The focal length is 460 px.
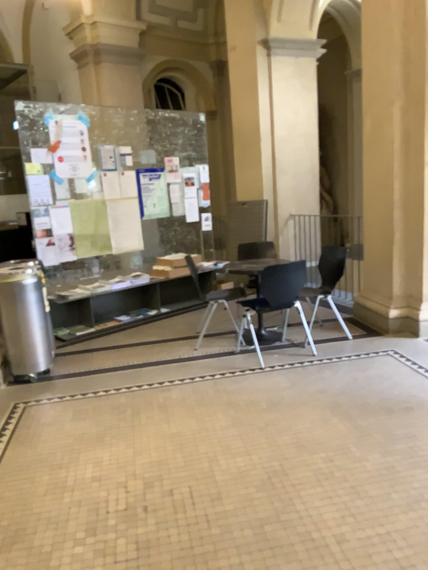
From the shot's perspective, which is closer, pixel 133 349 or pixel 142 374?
pixel 142 374

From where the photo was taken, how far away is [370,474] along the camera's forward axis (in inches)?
88.7

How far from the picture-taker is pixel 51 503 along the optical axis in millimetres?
2215

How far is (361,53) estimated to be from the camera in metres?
4.33

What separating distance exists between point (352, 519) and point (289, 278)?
2580 millimetres

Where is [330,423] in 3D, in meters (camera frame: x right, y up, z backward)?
(0.68, -0.83, -2.76)

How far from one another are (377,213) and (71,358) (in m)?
3.09

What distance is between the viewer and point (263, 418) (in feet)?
9.45

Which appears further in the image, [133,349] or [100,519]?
[133,349]

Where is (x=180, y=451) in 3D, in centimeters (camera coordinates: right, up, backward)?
(-19, -93, -256)

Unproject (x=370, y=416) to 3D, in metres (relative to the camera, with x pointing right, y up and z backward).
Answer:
(0.93, -0.80, -2.80)

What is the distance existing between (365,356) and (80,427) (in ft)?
7.43

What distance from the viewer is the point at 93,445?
2697mm

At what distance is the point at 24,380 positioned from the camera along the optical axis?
3729mm

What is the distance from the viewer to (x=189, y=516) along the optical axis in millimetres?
2051

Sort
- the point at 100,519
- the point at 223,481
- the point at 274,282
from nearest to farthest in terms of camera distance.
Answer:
the point at 100,519 → the point at 223,481 → the point at 274,282

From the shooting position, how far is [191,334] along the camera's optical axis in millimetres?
4754

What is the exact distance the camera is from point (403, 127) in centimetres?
400

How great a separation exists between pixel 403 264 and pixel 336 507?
272 cm

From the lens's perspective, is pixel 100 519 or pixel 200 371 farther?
pixel 200 371

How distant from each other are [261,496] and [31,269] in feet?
8.40

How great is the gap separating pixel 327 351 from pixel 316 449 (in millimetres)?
1546

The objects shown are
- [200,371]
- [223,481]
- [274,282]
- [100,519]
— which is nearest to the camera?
[100,519]
